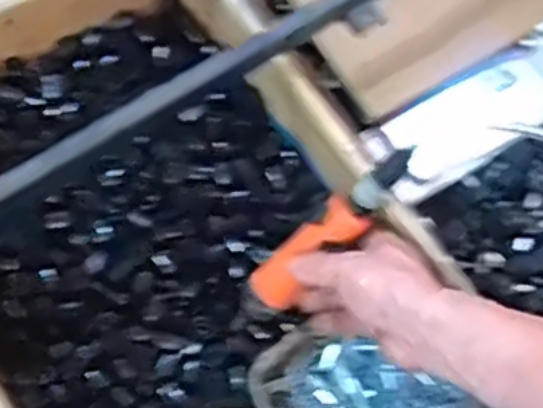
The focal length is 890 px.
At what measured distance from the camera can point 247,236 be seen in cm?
81.3

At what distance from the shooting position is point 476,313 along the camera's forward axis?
0.596 metres

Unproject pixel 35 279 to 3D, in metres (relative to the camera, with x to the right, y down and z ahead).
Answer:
(-0.204, 0.065, 0.772)

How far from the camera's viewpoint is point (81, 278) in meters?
0.790

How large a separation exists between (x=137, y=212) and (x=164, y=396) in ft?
0.542

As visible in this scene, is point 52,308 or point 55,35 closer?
point 52,308

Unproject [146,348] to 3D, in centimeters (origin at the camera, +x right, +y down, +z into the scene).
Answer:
(-11.1, 12.8, 79.5)

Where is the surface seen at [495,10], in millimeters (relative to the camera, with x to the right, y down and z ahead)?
(233, -201, 929)

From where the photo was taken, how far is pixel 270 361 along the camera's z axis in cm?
74.4

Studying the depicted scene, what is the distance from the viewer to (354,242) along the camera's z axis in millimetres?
708

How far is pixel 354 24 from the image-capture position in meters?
0.750

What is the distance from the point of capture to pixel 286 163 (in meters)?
0.822

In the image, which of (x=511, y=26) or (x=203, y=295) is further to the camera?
(x=511, y=26)

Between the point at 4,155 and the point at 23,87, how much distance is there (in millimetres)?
64

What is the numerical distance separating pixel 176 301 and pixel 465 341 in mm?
306

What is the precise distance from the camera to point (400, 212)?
2.352 feet

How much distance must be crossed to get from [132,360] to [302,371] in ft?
0.494

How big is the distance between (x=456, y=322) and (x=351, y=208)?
0.481 ft

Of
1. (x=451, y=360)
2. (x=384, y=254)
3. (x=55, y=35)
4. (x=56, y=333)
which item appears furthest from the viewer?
(x=55, y=35)

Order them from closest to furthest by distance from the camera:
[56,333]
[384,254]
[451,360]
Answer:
[451,360] < [384,254] < [56,333]

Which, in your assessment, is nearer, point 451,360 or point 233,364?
point 451,360

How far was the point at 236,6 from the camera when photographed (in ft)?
2.590

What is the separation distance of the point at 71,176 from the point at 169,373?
19.6 cm
